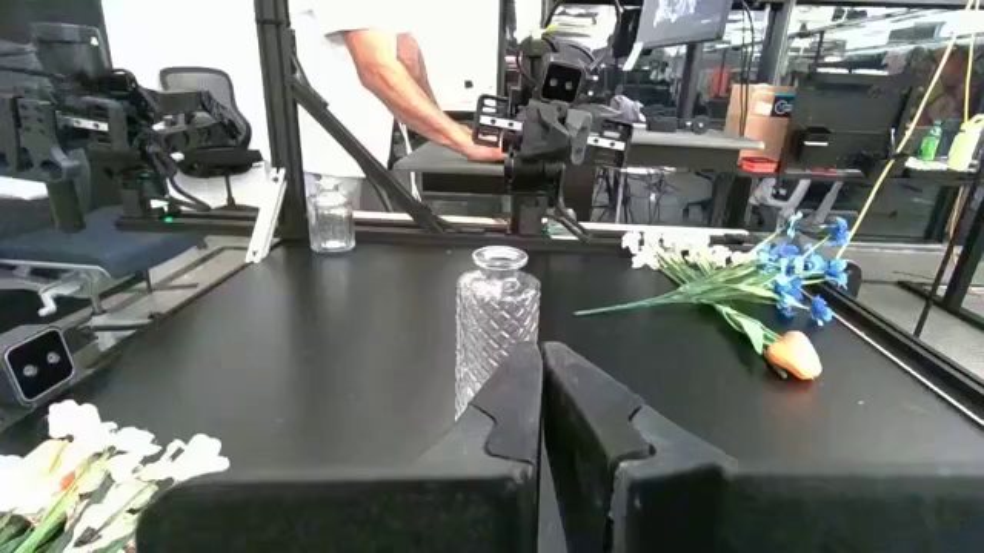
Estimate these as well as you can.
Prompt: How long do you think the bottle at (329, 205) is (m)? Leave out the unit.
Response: 0.094

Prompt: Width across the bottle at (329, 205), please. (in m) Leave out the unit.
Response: 0.060

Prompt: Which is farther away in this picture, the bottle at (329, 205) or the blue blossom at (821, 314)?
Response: bottle

